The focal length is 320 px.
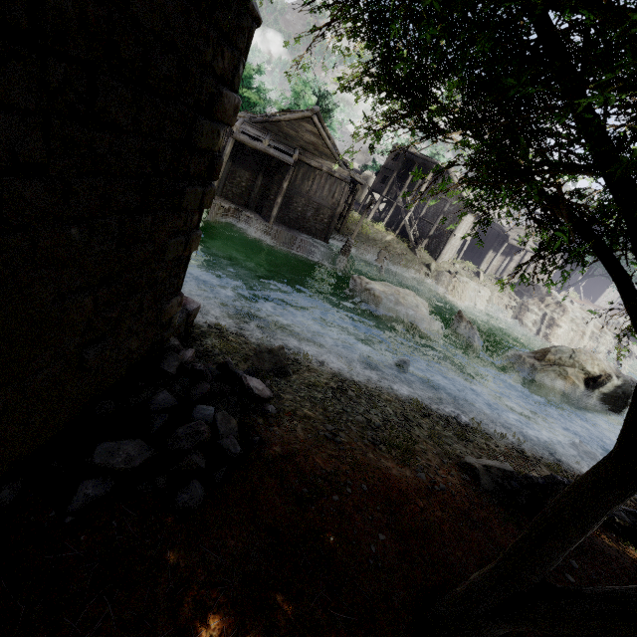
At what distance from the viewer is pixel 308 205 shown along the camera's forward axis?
2698 cm

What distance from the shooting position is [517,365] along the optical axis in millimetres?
20203

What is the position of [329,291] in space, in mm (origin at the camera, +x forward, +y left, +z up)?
(21203, -762, 1822)

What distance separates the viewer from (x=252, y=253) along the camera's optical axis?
21625mm

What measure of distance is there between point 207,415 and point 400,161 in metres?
39.9

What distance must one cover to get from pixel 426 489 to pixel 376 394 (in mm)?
4121

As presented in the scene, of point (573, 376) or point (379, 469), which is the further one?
point (573, 376)

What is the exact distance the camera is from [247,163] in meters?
25.1

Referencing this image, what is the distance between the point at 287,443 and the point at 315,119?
2454 centimetres

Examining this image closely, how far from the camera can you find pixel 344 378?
10.8 metres

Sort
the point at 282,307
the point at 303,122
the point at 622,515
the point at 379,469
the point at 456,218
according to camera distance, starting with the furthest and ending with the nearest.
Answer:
the point at 456,218
the point at 303,122
the point at 282,307
the point at 622,515
the point at 379,469

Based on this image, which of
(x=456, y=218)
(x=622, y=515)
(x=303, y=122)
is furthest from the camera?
(x=456, y=218)

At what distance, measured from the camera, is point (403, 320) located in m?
19.7

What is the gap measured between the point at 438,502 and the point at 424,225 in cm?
3622

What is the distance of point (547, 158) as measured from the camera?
2801 mm

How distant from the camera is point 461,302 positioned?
3136cm

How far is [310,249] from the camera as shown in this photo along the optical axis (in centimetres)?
2577

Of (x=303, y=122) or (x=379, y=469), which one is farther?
(x=303, y=122)

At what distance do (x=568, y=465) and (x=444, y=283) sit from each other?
2395 centimetres

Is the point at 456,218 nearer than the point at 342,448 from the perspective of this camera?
No

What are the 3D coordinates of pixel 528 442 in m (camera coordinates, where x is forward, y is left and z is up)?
(12.23, -8.05, -4.76)

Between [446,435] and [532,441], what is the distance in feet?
18.8

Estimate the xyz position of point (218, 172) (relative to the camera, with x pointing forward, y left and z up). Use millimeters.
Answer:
(4977, 1563, 2278)
